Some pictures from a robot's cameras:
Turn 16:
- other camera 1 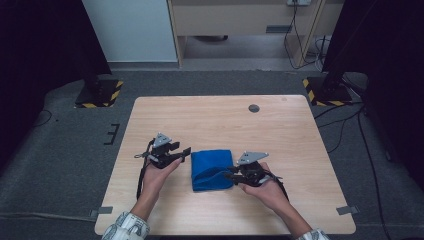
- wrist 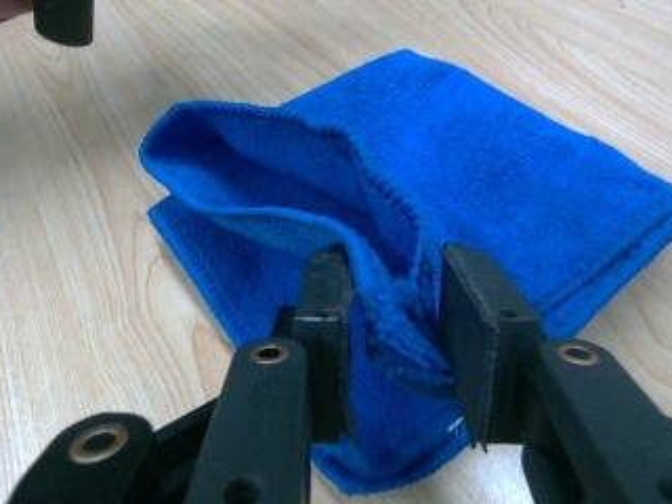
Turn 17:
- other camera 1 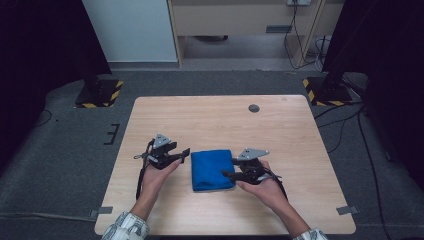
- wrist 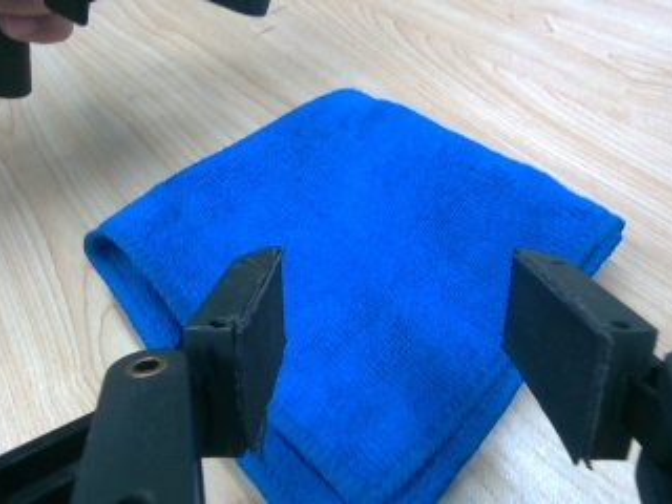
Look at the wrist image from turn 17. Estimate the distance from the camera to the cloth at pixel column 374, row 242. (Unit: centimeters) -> 17.3 centimetres
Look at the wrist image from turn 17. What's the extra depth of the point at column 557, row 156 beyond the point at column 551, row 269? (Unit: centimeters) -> 11.8 centimetres
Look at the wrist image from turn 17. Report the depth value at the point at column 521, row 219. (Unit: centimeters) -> 15.9 centimetres
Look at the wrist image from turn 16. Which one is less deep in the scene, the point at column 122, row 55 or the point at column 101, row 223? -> The point at column 101, row 223
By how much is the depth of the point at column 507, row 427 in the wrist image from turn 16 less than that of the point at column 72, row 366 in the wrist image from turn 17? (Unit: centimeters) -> 10.6 centimetres
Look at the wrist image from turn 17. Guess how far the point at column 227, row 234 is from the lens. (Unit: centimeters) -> 17.7 centimetres
